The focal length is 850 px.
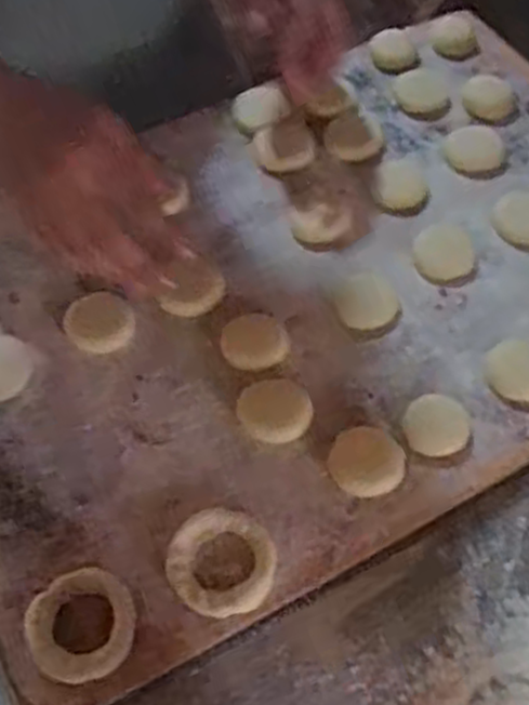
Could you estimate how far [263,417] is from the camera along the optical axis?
0.60 meters

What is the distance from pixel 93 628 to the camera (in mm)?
529

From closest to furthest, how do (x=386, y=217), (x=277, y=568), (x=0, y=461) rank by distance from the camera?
(x=277, y=568), (x=0, y=461), (x=386, y=217)

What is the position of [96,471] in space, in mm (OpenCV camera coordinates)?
(-114, 83, 596)

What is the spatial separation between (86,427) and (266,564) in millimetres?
166

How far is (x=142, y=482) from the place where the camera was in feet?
1.94

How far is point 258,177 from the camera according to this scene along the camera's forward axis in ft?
2.46

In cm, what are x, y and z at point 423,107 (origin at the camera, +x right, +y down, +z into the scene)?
(14.4, -22.0, 76.5)

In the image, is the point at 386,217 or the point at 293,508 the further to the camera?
the point at 386,217

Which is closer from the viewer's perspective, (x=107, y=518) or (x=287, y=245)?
(x=107, y=518)

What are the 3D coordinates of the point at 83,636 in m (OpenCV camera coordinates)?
(-0.109, 0.173, 0.526)

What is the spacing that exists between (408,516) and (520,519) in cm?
7.8

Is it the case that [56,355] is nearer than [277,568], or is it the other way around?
[277,568]

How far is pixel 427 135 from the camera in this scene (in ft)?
2.44

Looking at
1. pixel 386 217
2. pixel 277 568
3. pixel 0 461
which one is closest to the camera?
pixel 277 568

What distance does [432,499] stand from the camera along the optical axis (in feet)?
1.88

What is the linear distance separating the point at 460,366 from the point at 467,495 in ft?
0.32

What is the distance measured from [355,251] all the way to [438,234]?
0.07 metres

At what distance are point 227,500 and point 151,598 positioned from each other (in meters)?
0.08

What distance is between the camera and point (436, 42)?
806 mm

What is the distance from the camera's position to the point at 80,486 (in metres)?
0.59

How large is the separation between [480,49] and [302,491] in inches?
18.71

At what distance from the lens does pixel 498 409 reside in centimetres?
60.0
